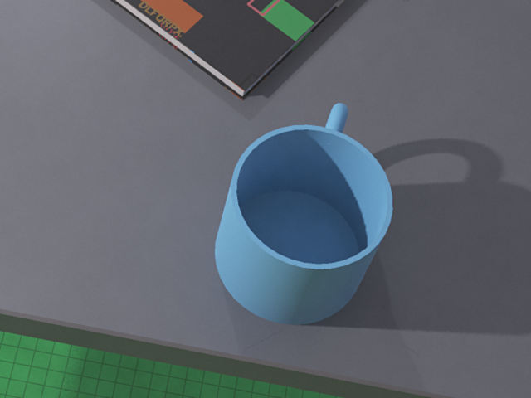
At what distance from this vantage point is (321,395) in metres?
1.73

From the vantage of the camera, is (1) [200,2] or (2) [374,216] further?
(1) [200,2]

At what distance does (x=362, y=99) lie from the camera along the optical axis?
0.83 m

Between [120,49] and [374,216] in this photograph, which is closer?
[374,216]

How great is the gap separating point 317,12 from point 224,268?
20.2 cm

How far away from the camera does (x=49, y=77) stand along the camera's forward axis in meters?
0.80

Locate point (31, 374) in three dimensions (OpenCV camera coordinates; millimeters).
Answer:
(-306, 230, 1682)

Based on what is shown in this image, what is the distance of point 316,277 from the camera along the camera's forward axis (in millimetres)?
690

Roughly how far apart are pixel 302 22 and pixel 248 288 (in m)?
0.20

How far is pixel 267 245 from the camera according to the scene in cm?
76.4

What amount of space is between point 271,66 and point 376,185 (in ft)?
0.47

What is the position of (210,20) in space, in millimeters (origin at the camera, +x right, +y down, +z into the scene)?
(-36, -115, 828)

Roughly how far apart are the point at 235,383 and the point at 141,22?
3.145 feet

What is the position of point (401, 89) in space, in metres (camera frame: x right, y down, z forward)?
(0.089, -0.072, 0.839)

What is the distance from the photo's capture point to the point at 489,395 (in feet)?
2.44

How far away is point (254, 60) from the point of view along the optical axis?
818 millimetres

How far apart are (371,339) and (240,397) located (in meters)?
0.98

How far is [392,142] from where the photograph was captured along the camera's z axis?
81.8cm

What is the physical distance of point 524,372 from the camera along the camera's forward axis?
75.4 centimetres

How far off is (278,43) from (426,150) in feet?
0.39
